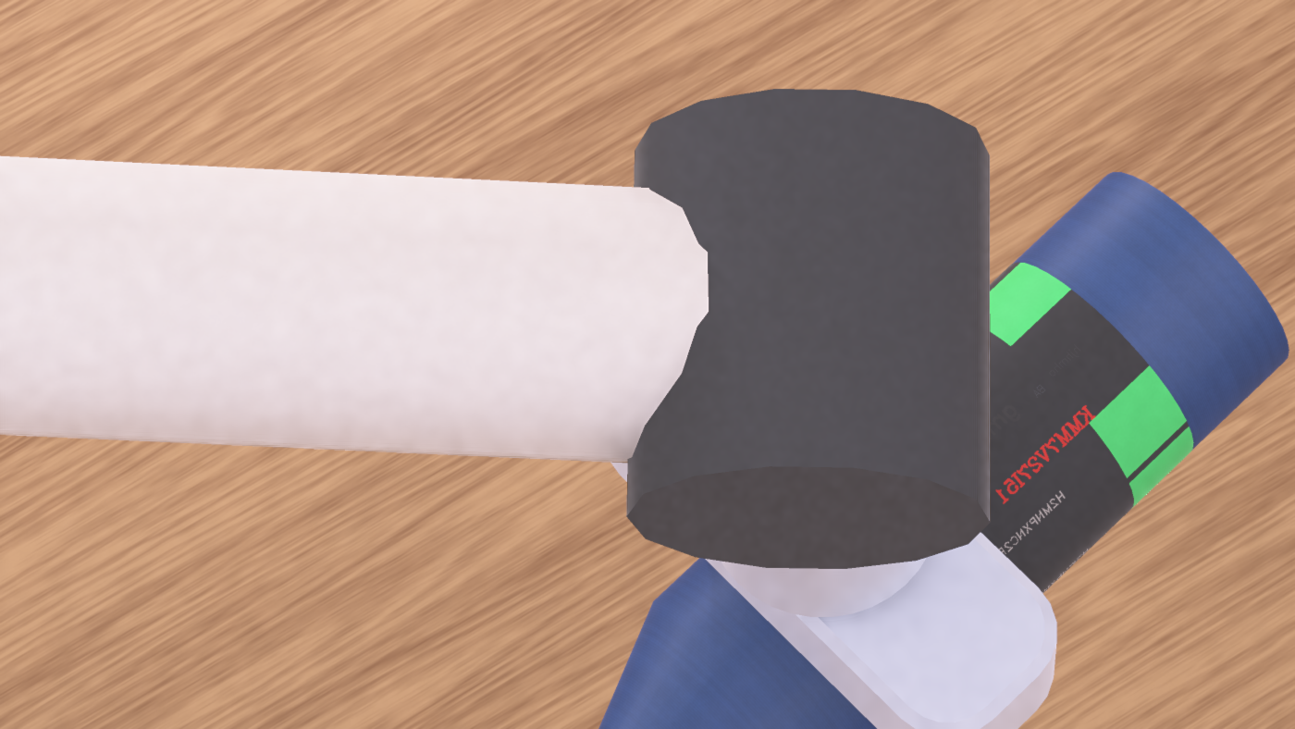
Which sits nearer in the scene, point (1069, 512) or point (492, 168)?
point (1069, 512)

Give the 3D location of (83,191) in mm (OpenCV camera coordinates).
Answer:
(-132, -41, 1169)

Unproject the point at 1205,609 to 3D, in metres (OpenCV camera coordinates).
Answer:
(0.200, 0.088, 1.789)

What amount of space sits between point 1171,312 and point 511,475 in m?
0.430

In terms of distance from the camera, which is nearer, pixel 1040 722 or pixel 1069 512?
pixel 1069 512

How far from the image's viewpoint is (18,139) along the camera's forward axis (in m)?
1.847

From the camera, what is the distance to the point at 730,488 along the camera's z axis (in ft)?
3.824

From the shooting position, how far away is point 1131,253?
56.46 inches

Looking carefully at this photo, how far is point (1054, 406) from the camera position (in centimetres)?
142.1

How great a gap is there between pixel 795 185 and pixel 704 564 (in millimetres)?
278

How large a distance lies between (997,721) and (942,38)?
1.877 ft

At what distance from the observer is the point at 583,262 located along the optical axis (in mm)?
1169

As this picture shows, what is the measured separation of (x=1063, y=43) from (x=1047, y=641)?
0.568 m

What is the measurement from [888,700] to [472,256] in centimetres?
22.2

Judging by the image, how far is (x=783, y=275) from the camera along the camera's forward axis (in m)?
1.163

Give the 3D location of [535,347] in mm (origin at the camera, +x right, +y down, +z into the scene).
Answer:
(-26, -4, 1166)

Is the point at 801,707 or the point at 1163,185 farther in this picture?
the point at 1163,185

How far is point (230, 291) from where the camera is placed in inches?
45.65

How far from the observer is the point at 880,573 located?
4.270 feet

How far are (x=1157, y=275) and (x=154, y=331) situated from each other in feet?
1.236

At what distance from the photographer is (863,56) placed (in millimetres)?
1857
